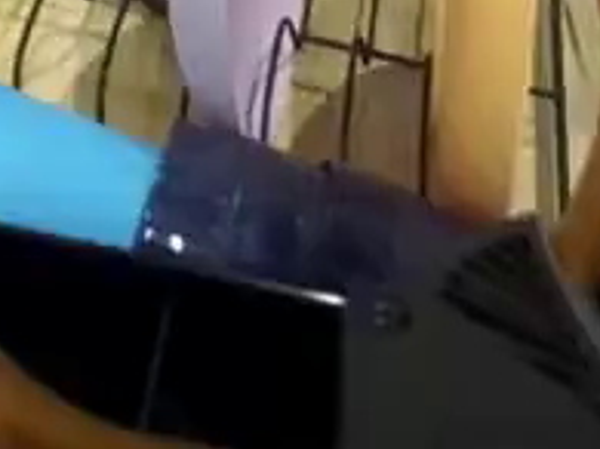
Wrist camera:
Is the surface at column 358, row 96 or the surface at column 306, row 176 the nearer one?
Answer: Pretty sure it's the surface at column 306, row 176.
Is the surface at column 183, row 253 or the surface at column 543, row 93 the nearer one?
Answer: Pretty sure it's the surface at column 183, row 253.
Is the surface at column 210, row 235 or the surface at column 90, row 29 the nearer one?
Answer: Pretty sure it's the surface at column 210, row 235.
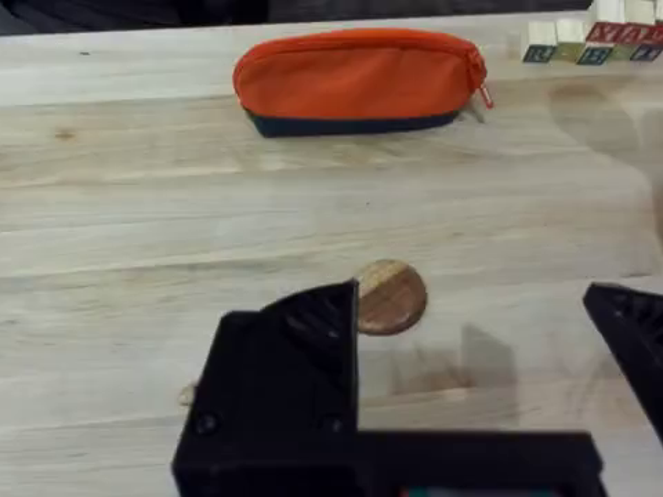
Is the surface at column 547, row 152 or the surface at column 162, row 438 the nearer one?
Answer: Pretty sure it's the surface at column 162, row 438.
